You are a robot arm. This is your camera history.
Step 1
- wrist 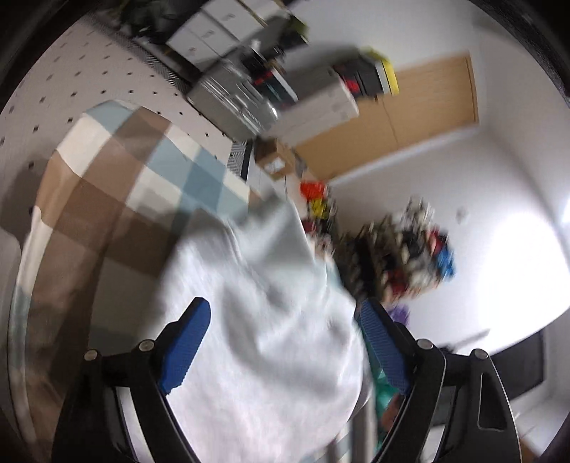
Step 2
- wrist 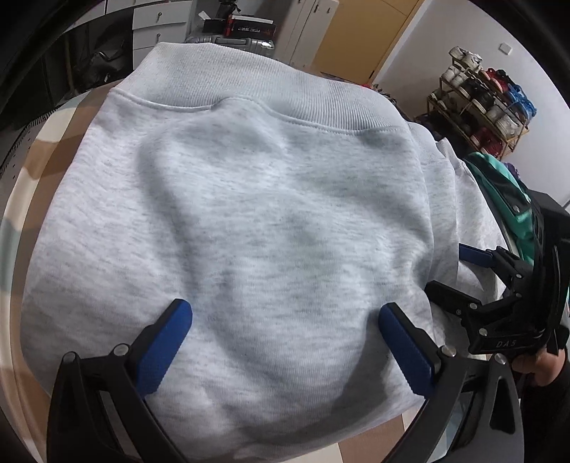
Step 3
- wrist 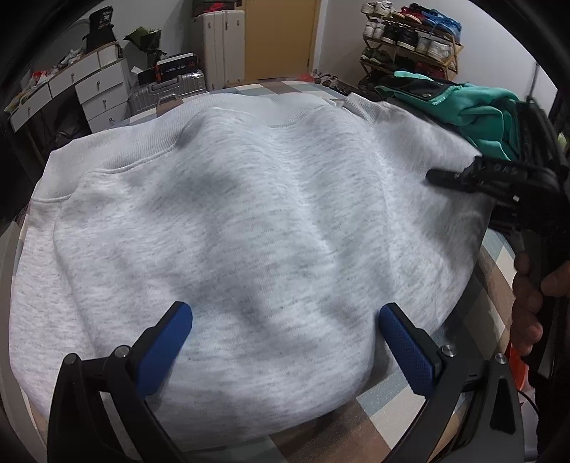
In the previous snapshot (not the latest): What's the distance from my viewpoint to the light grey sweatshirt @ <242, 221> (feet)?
0.4

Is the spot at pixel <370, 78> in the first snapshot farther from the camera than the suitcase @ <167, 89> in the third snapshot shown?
yes

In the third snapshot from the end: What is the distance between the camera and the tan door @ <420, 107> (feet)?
4.8

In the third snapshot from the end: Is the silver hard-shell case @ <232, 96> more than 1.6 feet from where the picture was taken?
yes

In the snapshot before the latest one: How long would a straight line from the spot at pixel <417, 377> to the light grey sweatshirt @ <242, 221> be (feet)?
0.4

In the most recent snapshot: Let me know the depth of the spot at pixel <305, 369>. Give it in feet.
0.3

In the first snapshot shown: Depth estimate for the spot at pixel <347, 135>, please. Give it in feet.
6.1

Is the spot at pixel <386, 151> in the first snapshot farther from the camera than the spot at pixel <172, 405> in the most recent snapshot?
yes

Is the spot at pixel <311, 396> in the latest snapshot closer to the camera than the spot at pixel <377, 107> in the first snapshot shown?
yes

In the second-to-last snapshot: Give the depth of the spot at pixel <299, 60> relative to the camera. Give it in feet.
3.4

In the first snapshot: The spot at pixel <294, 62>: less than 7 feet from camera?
yes

